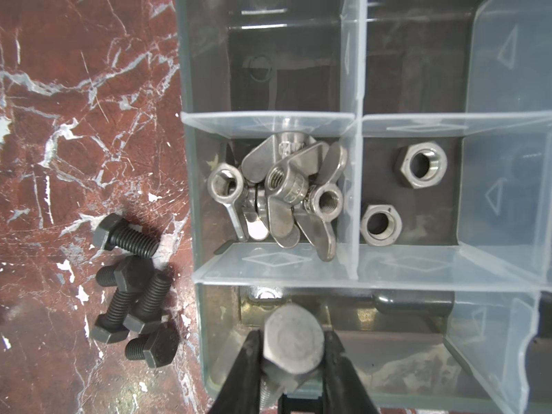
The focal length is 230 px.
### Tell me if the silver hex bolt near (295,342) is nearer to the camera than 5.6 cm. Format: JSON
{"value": false}

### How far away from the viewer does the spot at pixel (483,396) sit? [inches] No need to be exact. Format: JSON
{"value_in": 4}

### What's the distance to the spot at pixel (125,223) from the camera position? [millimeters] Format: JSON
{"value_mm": 166}

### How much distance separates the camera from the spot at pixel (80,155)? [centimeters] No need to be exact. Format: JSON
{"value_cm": 17}

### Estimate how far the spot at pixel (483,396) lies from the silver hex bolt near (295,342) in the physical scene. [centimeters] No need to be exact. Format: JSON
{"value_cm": 11}

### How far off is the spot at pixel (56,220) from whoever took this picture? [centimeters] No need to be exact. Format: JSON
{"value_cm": 18}

